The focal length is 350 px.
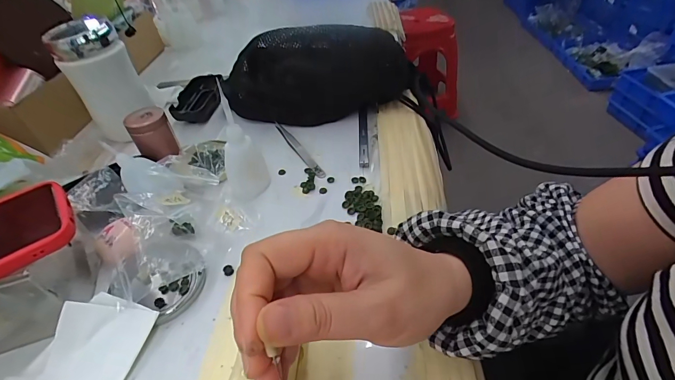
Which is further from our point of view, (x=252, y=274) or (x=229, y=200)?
(x=229, y=200)

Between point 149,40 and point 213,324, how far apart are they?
654mm

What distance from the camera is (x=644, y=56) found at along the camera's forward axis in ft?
5.850

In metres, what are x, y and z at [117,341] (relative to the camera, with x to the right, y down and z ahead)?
(-0.165, 0.113, 0.260)

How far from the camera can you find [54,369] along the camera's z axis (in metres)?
0.245

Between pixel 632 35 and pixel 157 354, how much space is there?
2.778m

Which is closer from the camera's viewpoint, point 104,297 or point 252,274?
point 252,274

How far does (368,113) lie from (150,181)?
0.277 m

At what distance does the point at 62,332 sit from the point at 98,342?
0.090ft

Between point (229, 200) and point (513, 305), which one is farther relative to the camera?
point (229, 200)

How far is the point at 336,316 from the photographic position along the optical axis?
6.03 inches

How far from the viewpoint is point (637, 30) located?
2.026 m

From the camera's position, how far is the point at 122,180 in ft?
1.230

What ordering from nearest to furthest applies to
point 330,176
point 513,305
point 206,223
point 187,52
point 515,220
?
point 513,305 < point 515,220 < point 206,223 < point 330,176 < point 187,52

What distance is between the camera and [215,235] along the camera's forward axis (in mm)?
340

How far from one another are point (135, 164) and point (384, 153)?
0.921 feet

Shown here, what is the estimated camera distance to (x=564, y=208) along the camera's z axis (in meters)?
0.305

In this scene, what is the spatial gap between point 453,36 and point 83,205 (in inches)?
66.96

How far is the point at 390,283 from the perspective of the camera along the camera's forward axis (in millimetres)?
166

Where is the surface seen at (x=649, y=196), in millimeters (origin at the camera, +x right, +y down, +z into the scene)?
(210, 4, 234)

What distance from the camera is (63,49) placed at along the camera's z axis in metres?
0.398

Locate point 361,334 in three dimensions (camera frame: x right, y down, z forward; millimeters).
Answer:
(11, 65, 157)

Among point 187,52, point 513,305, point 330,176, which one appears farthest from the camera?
point 187,52
